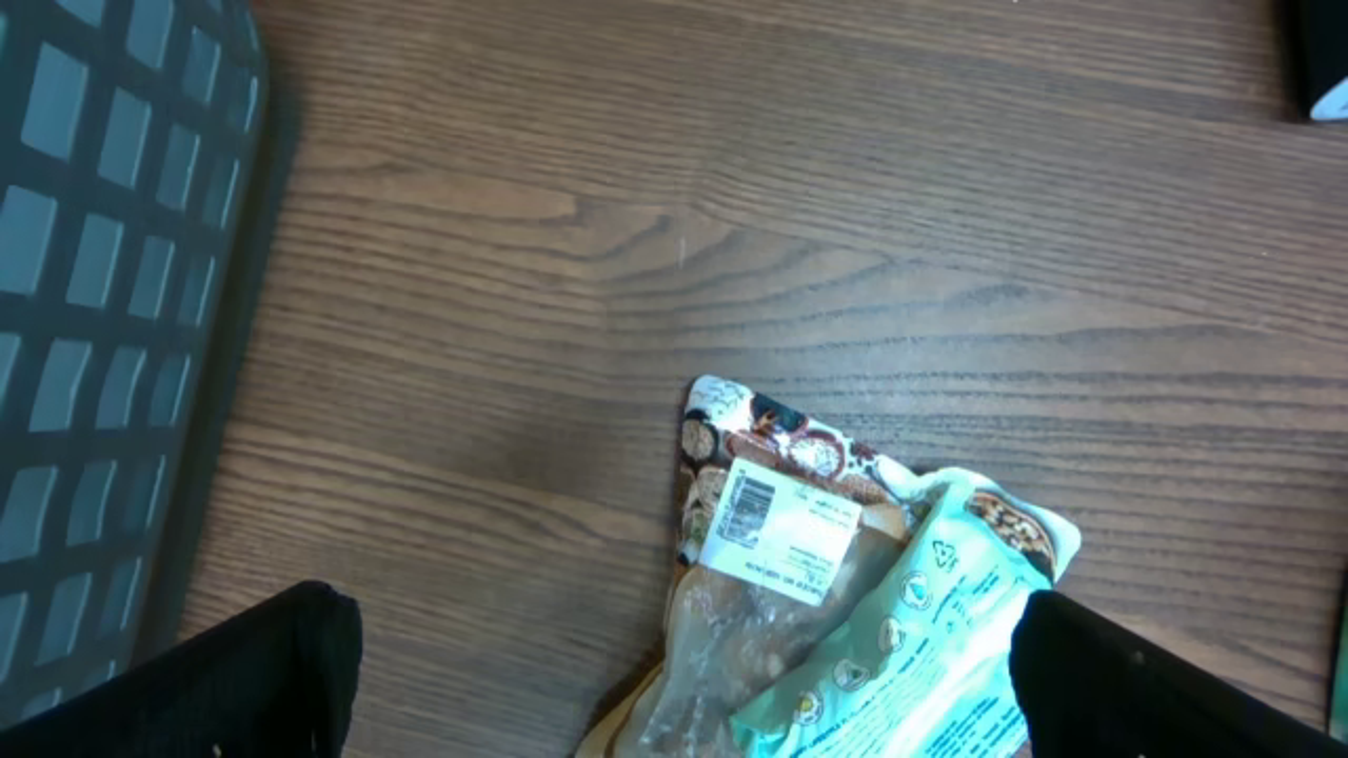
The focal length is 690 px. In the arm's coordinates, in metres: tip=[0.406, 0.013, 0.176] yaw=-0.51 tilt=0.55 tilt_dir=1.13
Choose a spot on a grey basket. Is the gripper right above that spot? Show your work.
Grey basket: at (133, 74)
Where the gripper would land: (691, 514)
Gap right in the picture ≈ -0.155 m
Gap up in the picture ≈ 0.126 m
Picture right, in the arm's axes = (cos(yaw), sin(yaw)) = (cos(-0.51), sin(-0.51)) = (0.873, -0.488)
Picture up, in the arm's axes = (-sin(yaw), cos(yaw)) = (0.488, 0.873)
Move = gap right × picture right + gap up × picture up = -0.155 × (0.873, -0.488) + 0.126 × (0.488, 0.873) = (-0.074, 0.186) m
Target = tip + move = (0.406, 0.013) + (-0.074, 0.186) = (0.332, 0.199) m
Length of the move = √((-0.074)² + 0.186²) = 0.200 m
Lined up (within 0.02 m)? 0.200 ≥ 0.02, so no
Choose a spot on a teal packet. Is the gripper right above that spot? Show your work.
Teal packet: at (896, 691)
Where the gripper would land: (691, 514)
Gap right in the picture ≈ 0.067 m
Gap up in the picture ≈ -0.055 m
Picture right, in the arm's axes = (cos(yaw), sin(yaw)) = (cos(-0.51), sin(-0.51)) = (0.873, -0.488)
Picture up, in the arm's axes = (-sin(yaw), cos(yaw)) = (0.488, 0.873)
Move = gap right × picture right + gap up × picture up = 0.067 × (0.873, -0.488) + (-0.055) × (0.488, 0.873) = (0.032, -0.081) m
Target = tip + move = (0.406, 0.013) + (0.032, -0.081) = (0.438, -0.068) m
Length of the move = √(0.032² + (-0.081)²) = 0.087 m
Lined up (within 0.02 m)? 0.087 ≥ 0.02, so no
